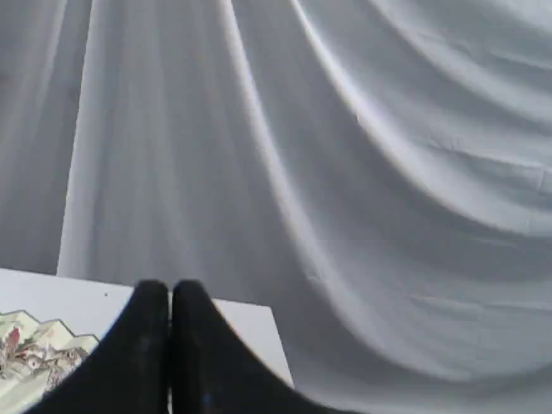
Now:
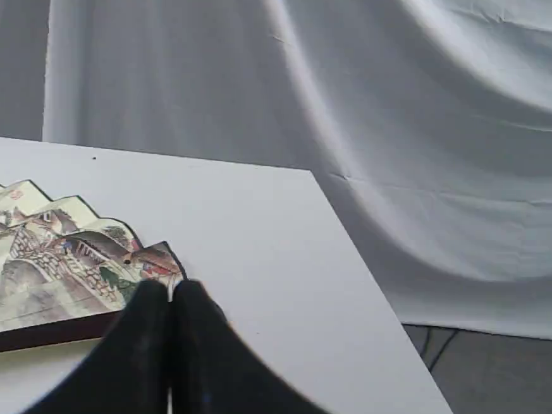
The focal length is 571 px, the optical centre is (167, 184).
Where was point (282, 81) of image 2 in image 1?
[266, 197]
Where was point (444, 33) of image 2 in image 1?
[405, 162]
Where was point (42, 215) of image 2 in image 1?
[68, 352]
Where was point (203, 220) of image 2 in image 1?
hidden
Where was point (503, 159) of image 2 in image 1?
[461, 269]
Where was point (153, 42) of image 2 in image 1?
[157, 161]
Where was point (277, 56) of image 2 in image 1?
[262, 177]
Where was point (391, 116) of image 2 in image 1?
[361, 229]
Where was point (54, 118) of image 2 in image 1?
[71, 221]
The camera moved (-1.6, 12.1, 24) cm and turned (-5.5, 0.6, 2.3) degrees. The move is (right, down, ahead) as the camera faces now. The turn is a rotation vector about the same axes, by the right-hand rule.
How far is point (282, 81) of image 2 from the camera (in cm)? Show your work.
Same point in image 1: (266, 197)
Lens distortion: small
Without the rotation = (266, 197) rotated by (5.5, -0.6, -2.3) degrees = (259, 138)
Parallax in y = 138 − 81 = 57 px
Pixels from centre = 138 − 184 = -46 px
Depth = (focal length × move down − pixels from centre × move ahead) ÷ parallax = (571 × 12.1 − (-46) × 24) ÷ 57 = (6909.1 − (-1104)) ÷ 57 = 8013.1 ÷ 57 = 140.6 cm
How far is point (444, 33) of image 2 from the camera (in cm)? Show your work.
Same point in image 1: (405, 162)
Lens distortion: small
Without the rotation = (405, 162) rotated by (5.5, -0.6, -2.3) degrees = (398, 97)
Parallax in y = 97 − 33 = 64 px
Pixels from centre = 97 − 184 = -87 px
Depth = (focal length × move down − pixels from centre × move ahead) ÷ parallax = (571 × 12.1 − (-87) × 24) ÷ 64 = (6909.1 − (-2088)) ÷ 64 = 8997.1 ÷ 64 = 140.6 cm
